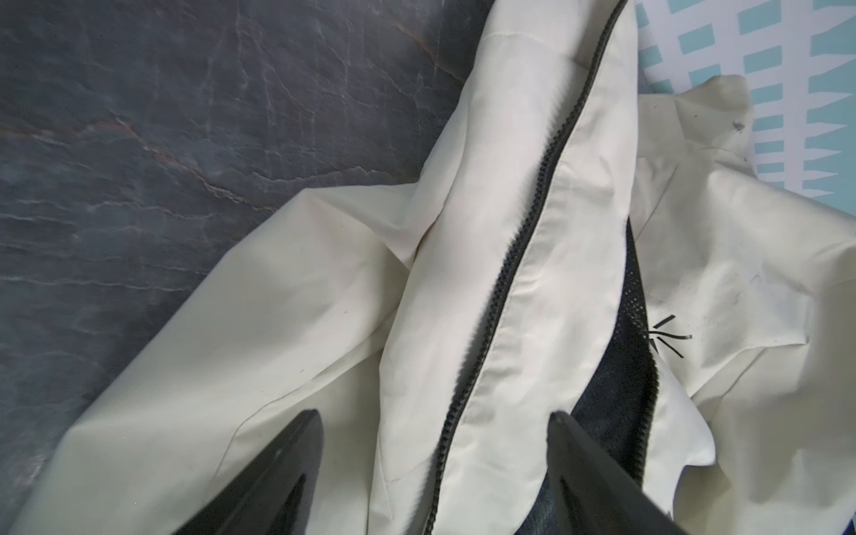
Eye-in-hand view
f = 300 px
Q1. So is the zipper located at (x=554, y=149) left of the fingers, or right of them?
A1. Right, that's it.

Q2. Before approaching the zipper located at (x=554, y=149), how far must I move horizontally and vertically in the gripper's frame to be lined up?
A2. Go 6.5 centimetres right and 6.5 centimetres up.

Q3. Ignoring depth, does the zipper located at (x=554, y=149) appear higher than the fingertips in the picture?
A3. Yes.

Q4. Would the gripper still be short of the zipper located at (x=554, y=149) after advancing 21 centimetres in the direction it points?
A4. No.

